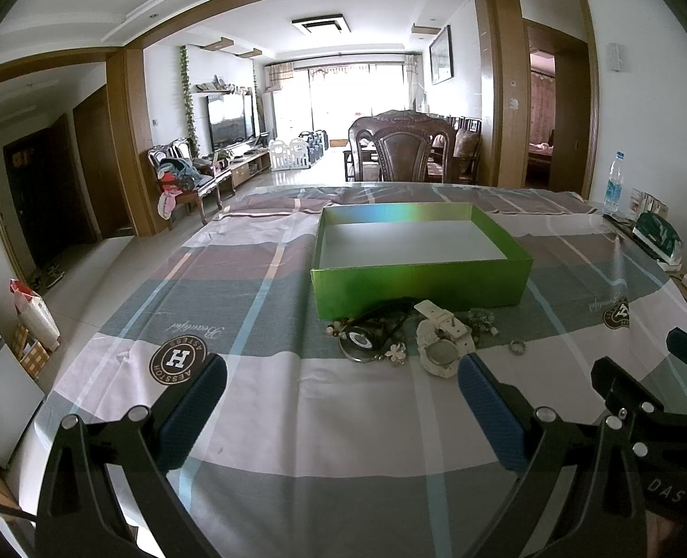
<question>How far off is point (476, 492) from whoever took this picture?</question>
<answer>15.6cm</answer>
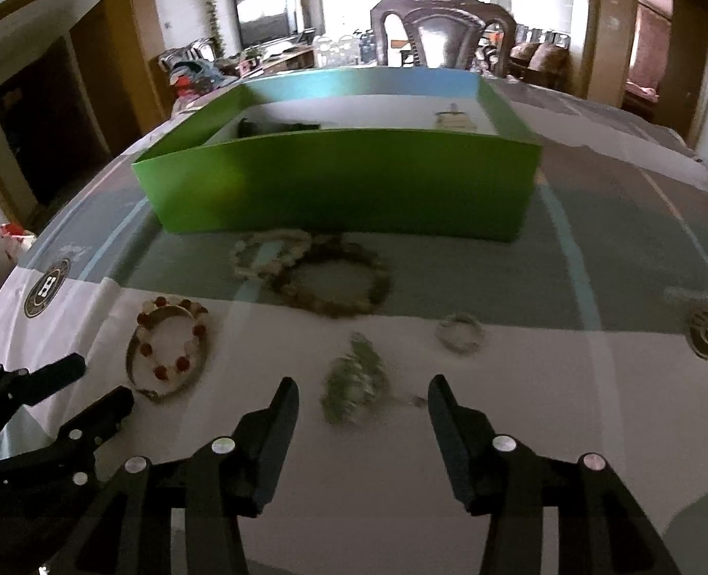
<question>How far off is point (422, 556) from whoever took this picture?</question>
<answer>9.0cm</answer>
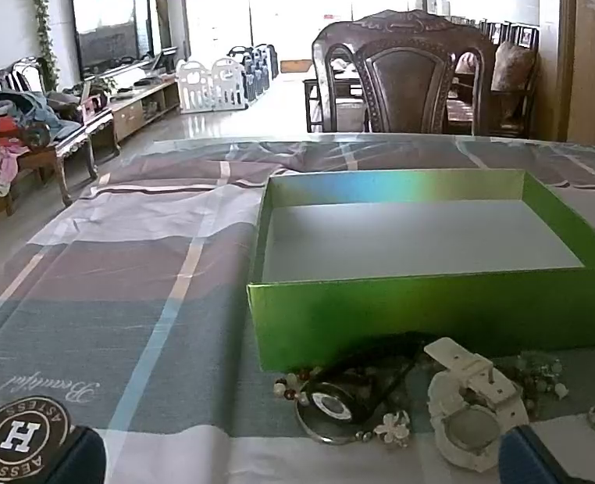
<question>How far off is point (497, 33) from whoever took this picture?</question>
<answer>315.8cm</answer>
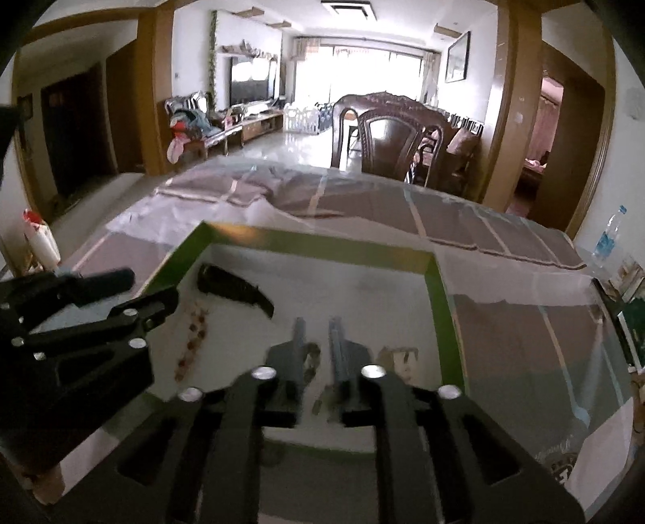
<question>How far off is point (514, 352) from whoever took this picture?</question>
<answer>23.3cm</answer>
